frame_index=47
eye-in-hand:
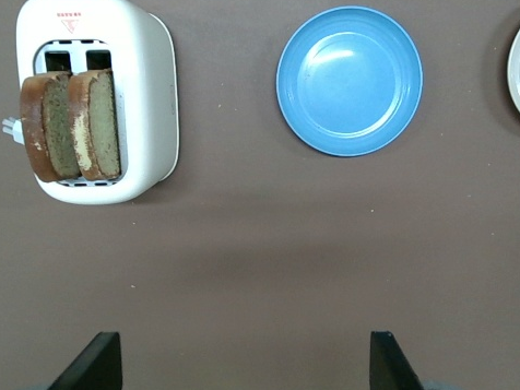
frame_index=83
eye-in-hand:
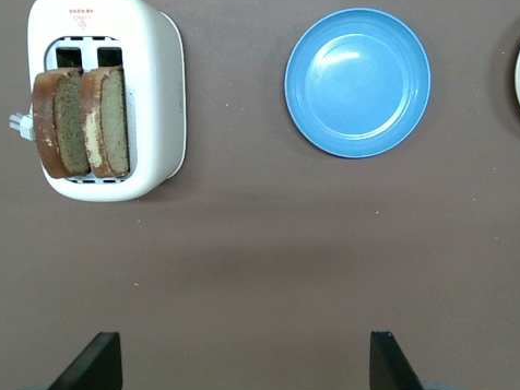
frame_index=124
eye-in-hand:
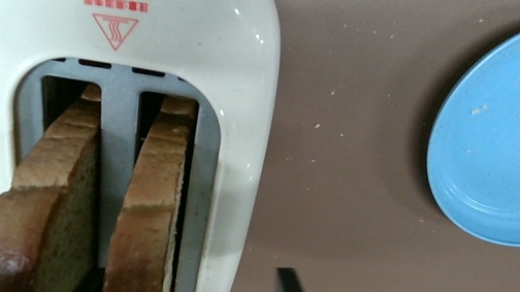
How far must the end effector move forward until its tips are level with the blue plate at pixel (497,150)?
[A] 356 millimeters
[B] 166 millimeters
[B] 166 millimeters
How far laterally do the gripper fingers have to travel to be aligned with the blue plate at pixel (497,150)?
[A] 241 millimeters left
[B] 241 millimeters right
[B] 241 millimeters right
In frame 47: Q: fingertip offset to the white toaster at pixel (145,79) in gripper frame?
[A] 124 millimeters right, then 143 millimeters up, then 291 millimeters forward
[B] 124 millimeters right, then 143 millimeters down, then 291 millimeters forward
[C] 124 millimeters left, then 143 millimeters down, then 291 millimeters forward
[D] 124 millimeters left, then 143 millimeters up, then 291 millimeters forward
[D] 124 millimeters left, then 143 millimeters up, then 291 millimeters forward
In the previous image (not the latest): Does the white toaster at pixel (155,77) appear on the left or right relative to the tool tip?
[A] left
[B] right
[A] left
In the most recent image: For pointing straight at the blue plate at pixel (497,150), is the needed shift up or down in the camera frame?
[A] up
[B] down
[A] up
